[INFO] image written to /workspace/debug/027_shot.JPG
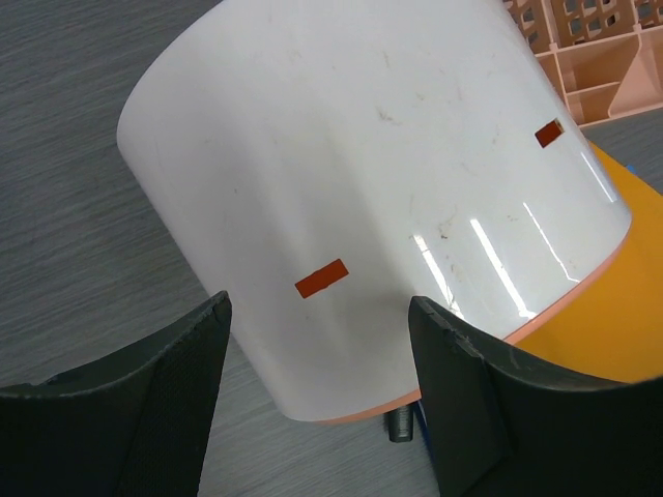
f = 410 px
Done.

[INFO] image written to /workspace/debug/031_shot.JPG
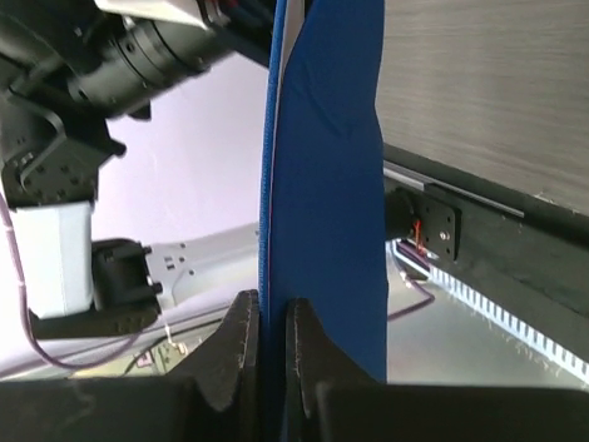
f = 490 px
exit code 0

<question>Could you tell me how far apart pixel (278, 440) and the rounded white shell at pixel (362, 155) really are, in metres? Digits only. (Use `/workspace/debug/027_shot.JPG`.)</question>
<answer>0.338</answer>
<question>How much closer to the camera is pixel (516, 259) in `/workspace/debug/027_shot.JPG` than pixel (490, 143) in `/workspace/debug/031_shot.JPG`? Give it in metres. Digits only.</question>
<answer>0.340</answer>
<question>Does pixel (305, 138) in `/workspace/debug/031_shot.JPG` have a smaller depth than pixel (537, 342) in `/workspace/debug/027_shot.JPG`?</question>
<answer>Yes.</answer>
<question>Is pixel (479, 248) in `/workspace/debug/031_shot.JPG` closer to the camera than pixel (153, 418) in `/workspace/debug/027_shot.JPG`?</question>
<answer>No.</answer>
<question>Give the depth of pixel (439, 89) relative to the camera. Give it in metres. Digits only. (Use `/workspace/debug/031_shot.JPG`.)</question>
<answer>0.546</answer>
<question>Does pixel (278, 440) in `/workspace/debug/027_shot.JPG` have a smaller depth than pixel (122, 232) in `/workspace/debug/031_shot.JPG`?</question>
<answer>Yes.</answer>
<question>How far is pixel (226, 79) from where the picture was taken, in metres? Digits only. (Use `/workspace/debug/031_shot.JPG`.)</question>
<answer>0.818</answer>
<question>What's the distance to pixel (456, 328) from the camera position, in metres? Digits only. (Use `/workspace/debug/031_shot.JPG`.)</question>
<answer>0.622</answer>
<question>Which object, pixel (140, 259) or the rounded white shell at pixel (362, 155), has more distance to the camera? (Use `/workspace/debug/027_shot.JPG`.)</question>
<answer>pixel (140, 259)</answer>
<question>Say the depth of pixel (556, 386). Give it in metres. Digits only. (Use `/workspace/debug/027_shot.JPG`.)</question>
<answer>0.064</answer>
